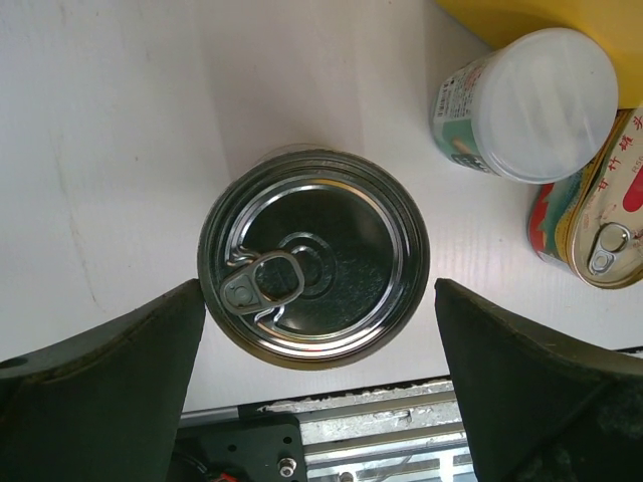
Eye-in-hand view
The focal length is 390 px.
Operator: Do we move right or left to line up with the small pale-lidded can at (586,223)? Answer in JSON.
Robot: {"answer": "right"}
